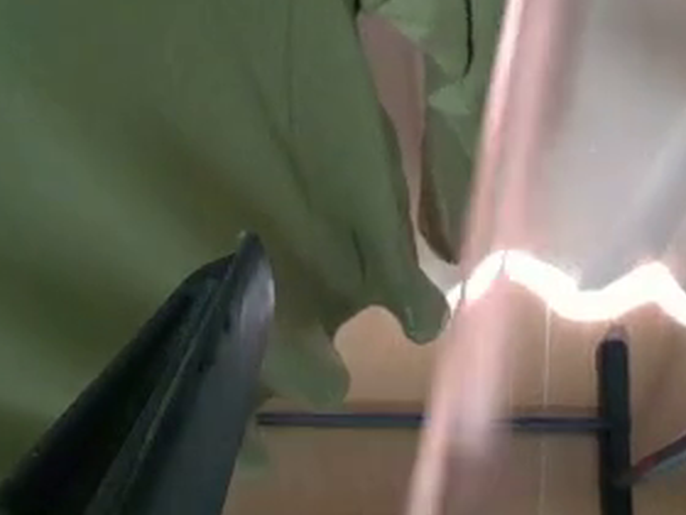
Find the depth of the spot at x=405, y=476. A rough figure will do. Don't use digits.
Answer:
thirty-eight inches
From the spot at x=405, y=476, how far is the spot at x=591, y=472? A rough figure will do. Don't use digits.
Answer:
nine inches
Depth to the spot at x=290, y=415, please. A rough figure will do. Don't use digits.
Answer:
forty inches
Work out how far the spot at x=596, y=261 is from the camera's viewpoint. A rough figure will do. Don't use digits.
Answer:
thirty-seven inches
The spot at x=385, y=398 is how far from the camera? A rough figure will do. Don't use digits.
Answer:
thirty-nine inches
